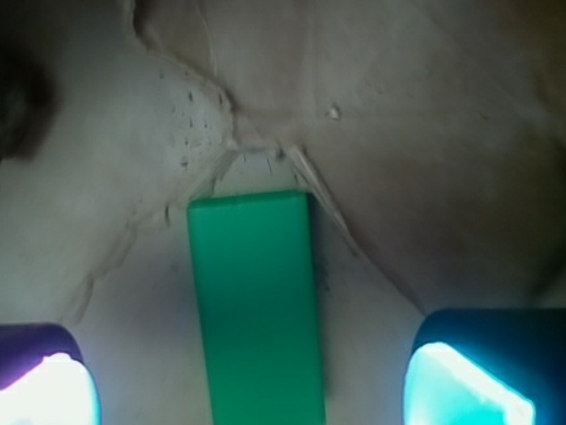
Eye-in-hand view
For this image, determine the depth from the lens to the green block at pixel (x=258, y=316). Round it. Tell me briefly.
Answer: It's roughly 4 in from the lens.
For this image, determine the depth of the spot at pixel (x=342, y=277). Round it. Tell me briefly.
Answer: It's roughly 5 in from the lens.
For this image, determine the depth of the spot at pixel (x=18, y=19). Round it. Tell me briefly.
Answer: It's roughly 4 in from the lens.
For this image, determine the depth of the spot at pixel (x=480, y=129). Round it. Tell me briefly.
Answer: It's roughly 4 in from the lens.
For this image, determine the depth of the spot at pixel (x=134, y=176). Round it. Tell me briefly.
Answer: It's roughly 4 in from the lens.
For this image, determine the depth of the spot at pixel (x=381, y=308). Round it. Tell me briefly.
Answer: It's roughly 5 in from the lens.
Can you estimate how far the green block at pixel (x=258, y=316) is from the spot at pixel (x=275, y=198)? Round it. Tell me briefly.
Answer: Straight line: 1 in.
